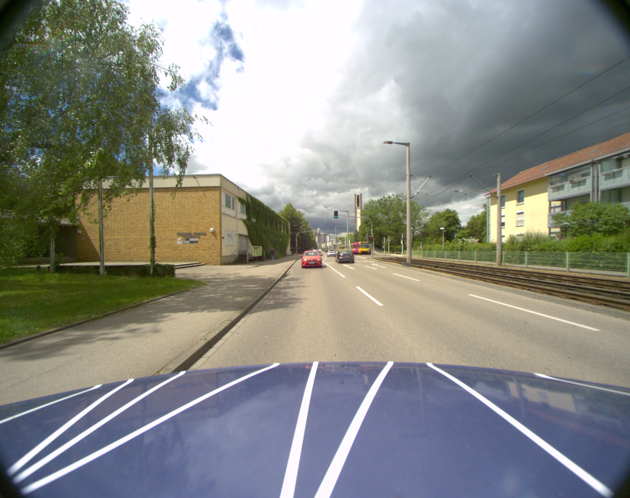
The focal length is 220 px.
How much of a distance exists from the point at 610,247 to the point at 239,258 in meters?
27.3

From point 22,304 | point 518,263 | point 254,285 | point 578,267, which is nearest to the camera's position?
point 22,304

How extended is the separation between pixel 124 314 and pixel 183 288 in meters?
3.21

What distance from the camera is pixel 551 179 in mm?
21624

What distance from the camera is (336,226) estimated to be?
74.5 m

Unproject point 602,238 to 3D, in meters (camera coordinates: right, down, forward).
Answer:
(16.90, -0.78, 13.06)

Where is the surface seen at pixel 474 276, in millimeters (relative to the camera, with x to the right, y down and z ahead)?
(9080, 1450, 12732)

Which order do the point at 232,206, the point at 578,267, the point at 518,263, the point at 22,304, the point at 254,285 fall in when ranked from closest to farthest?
the point at 22,304, the point at 254,285, the point at 578,267, the point at 518,263, the point at 232,206

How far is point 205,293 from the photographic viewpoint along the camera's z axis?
8.02 meters

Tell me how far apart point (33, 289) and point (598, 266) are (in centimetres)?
2655

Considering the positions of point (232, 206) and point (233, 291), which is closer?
point (233, 291)

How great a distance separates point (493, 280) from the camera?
1097 cm

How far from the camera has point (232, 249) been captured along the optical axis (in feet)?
74.1

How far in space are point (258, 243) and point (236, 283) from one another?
19907 mm

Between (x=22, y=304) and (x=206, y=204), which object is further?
(x=206, y=204)

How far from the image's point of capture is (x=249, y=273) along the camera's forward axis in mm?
14587

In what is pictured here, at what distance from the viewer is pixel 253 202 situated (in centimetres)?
2825

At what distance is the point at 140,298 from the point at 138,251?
57.5 feet

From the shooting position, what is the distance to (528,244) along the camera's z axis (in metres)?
17.3

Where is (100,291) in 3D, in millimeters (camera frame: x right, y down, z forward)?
(-7688, 1411, 7869)

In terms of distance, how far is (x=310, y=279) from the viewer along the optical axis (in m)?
12.4

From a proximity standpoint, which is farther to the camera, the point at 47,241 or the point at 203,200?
the point at 203,200

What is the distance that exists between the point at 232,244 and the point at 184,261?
4406 mm
